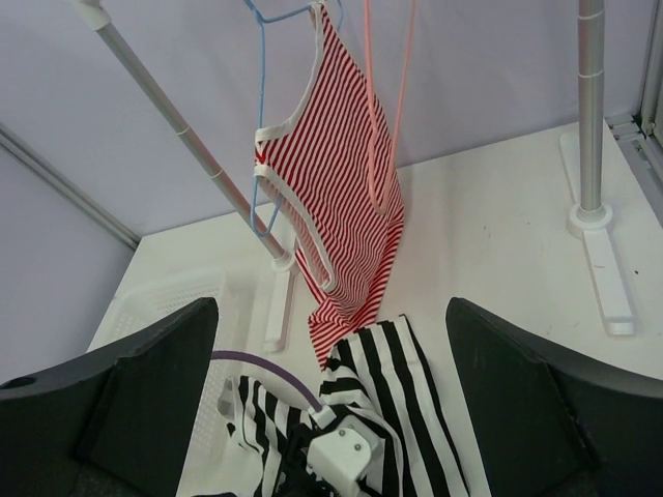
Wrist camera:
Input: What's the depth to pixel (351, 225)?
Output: 55.2 cm or so.
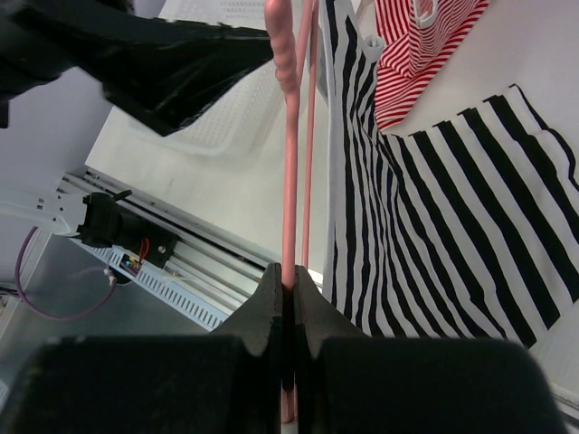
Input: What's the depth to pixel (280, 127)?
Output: 63.9 cm or so.
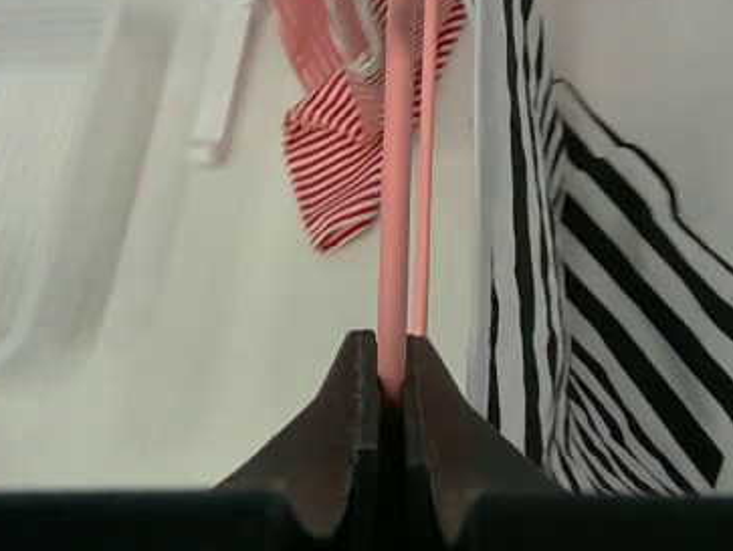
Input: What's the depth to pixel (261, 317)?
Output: 64.0 cm or so.
